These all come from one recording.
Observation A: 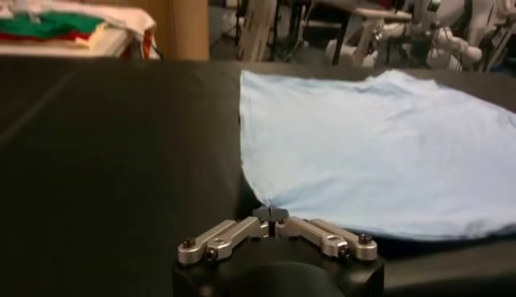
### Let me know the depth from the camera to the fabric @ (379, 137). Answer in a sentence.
From the viewpoint of this photo, the fabric @ (379, 137) is 43.9 cm away.

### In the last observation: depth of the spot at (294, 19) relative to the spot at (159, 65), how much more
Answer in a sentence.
The depth offset of the spot at (294, 19) relative to the spot at (159, 65) is 152.8 cm.

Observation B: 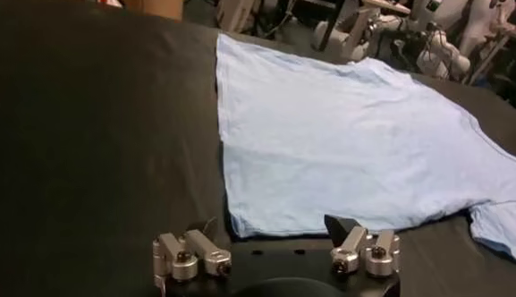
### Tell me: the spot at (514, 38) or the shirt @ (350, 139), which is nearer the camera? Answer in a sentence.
Checking the spot at (514, 38) against the shirt @ (350, 139), the one with less depth is the shirt @ (350, 139).

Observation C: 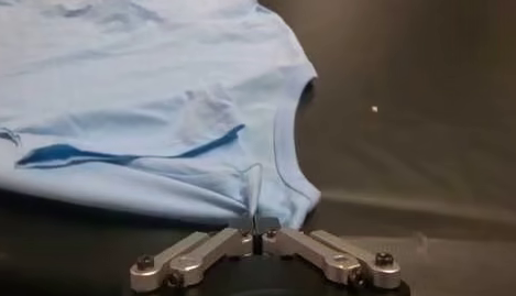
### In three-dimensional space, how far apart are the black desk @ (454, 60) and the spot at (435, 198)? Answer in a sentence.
Going straight from the black desk @ (454, 60) to the spot at (435, 198) covers 20.2 cm.

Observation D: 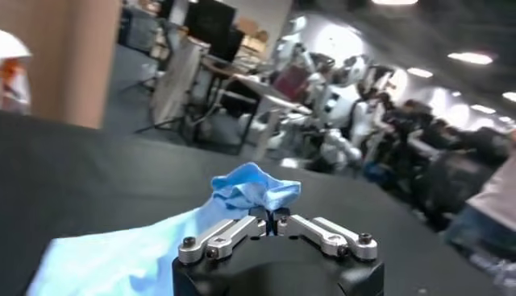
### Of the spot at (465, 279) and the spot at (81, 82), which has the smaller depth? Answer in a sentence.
Checking the spot at (465, 279) against the spot at (81, 82), the one with less depth is the spot at (465, 279).

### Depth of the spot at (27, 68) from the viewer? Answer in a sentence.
The camera sees the spot at (27, 68) at a depth of 142.5 cm.

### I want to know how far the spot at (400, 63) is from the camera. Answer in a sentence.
The spot at (400, 63) appears at a camera distance of 538.2 cm.

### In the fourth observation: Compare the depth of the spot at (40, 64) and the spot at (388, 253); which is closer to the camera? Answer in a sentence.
For the spot at (40, 64) versus the spot at (388, 253), closer to the camera is the spot at (388, 253).

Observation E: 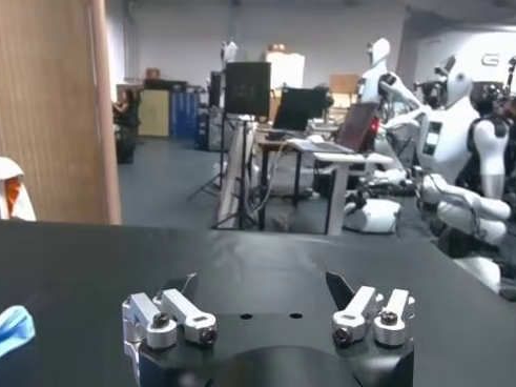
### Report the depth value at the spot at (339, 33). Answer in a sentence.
By my estimate, the spot at (339, 33) is 650.1 cm from the camera.

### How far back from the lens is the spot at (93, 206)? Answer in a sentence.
The spot at (93, 206) is at a depth of 197.2 cm.

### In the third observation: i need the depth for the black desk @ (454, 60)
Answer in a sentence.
The camera is separated from the black desk @ (454, 60) by 40.3 cm.

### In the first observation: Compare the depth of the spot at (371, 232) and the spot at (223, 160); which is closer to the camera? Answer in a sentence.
Measured from the camera, the closer of the spot at (371, 232) and the spot at (223, 160) is the spot at (371, 232).

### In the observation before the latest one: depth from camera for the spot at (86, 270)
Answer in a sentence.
Along the camera's viewing axis, the spot at (86, 270) is 26.5 cm out.

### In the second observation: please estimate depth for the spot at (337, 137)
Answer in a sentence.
The camera sees the spot at (337, 137) at a depth of 43.5 cm.

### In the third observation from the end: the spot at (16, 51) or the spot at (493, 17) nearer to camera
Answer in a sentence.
In the depth comparison of the spot at (16, 51) and the spot at (493, 17), the closer one is the spot at (16, 51).

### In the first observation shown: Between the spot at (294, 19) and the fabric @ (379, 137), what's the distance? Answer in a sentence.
The real-world distance between the spot at (294, 19) and the fabric @ (379, 137) is approximately 197.9 cm.

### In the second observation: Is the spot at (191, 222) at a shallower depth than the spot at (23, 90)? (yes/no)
yes

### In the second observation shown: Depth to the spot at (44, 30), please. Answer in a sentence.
The photo places the spot at (44, 30) at a depth of 44.3 cm.

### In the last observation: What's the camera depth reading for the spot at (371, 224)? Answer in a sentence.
Measured from the camera, the spot at (371, 224) is 276.2 cm away.

